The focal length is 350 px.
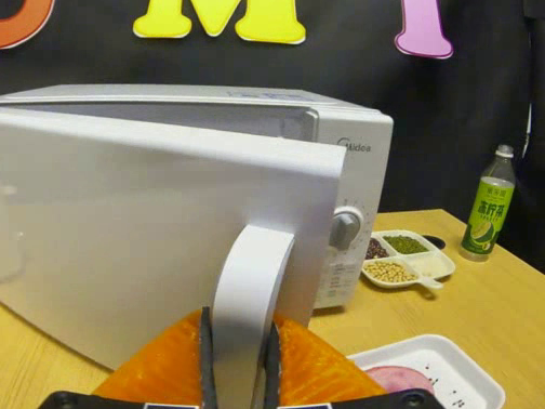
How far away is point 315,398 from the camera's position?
8.3 cm

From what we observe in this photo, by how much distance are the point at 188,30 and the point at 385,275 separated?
1.862 ft

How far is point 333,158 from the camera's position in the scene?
128 mm

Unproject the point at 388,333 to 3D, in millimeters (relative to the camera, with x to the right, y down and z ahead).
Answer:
(127, 162, 338)

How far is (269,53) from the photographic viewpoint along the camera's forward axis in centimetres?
60.2

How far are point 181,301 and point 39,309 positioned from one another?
0.178 meters

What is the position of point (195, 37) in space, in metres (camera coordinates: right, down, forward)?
(-0.140, -0.347, 0.554)

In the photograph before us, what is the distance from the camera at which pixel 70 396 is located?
0.069 m

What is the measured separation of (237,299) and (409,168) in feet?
2.407

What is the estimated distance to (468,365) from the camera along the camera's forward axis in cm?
26.5

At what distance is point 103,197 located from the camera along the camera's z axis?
0.499 ft

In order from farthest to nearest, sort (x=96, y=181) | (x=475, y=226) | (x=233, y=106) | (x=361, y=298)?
(x=475, y=226) → (x=361, y=298) → (x=233, y=106) → (x=96, y=181)

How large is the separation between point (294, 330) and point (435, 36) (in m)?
0.819

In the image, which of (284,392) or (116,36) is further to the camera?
(116,36)

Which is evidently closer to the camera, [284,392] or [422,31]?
[284,392]

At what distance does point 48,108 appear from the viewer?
0.221m

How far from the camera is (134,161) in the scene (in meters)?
0.139

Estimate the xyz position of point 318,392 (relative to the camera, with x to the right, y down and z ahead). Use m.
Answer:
(0.014, 0.062, 0.087)

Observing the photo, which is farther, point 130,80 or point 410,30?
point 410,30

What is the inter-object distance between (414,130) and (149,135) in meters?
0.722

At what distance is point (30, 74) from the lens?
47.8 centimetres

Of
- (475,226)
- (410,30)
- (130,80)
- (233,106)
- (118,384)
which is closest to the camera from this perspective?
(118,384)

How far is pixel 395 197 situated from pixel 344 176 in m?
0.548
